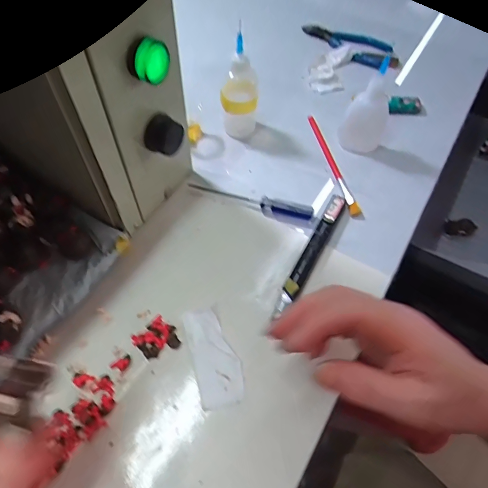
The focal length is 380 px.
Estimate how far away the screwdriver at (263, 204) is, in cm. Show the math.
Opposite edges: (188, 185), (313, 212)
Real size across the line of sight ≈ 12.4 cm
Size in pixels = √((313 − 188)² + (212 − 185)²) = 128 px
Depth = focal length × real size ÷ size in pixels = 380 × 12.4 ÷ 128 = 36.8 cm
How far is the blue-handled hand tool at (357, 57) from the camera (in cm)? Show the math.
Opposite edges: (302, 30), (398, 60)
Real size across the line of sight ≈ 13.5 cm
Size in pixels = √((398 − 302)² + (60 − 30)²) = 101 px
Depth = focal length × real size ÷ size in pixels = 380 × 13.5 ÷ 101 = 50.8 cm
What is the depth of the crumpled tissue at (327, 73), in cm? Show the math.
Opposite edges: (332, 49), (332, 91)
Real size across the line of sight ≈ 5.4 cm
Size in pixels = 91 − 49 = 42 px
Depth = focal length × real size ÷ size in pixels = 380 × 5.4 ÷ 42 = 48.9 cm
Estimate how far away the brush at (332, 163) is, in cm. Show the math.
Opposite edges: (307, 116), (358, 217)
Real size across the line of sight ≈ 11.9 cm
Size in pixels = √((358 − 307)² + (217 − 116)²) = 113 px
Depth = focal length × real size ÷ size in pixels = 380 × 11.9 ÷ 113 = 40.0 cm
